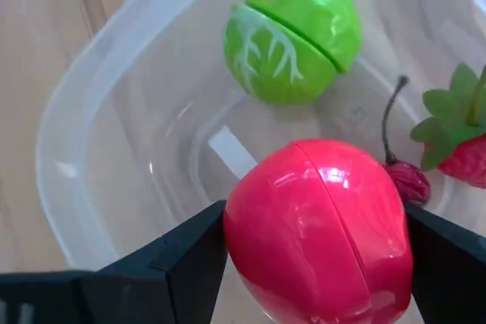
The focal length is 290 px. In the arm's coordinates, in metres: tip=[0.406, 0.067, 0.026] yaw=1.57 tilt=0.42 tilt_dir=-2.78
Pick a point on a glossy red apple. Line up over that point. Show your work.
Glossy red apple: pixel (318, 229)
Going straight down, the gripper lands at: (314, 212)
Gap right in the image ≈ 0.004 m
Gap up in the image ≈ 0.001 m
Image right, in the arm's axes = (cos(yaw), sin(yaw)) = (cos(1.57), sin(1.57)) = (0.001, 1.000)
Image up, in the arm's axes = (-sin(yaw), cos(yaw)) = (-1.000, 0.001)
Move = gap right * image right + gap up * image up = 0.004 * (0.001, 1.000) + 0.001 * (-1.000, 0.001) = (-0.001, 0.004) m
Goal = tip + move = (0.406, 0.067) + (-0.001, 0.004) = (0.405, 0.071) m
Length of the move = sqrt((-0.001)^2 + 0.004^2) = 0.004 m
Lined up before moving (within 0.02 m)? 0.004 < 0.02, so yes
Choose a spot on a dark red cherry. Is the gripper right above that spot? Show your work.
Dark red cherry: pixel (408, 181)
Going straight down, the gripper lands at: (314, 212)
Gap right in the image ≈ 0.037 m
Gap up in the image ≈ 0.011 m
Image right, in the arm's axes = (cos(yaw), sin(yaw)) = (cos(1.57), sin(1.57)) = (0.001, 1.000)
Image up, in the arm's axes = (-sin(yaw), cos(yaw)) = (-1.000, 0.001)
Move = gap right * image right + gap up * image up = 0.037 * (0.001, 1.000) + 0.011 * (-1.000, 0.001) = (-0.011, 0.037) m
Goal = tip + move = (0.406, 0.067) + (-0.011, 0.037) = (0.395, 0.104) m
Length of the move = sqrt((-0.011)^2 + 0.037^2) = 0.039 m
Lined up (within 0.02 m)? 0.039 >= 0.02, so no
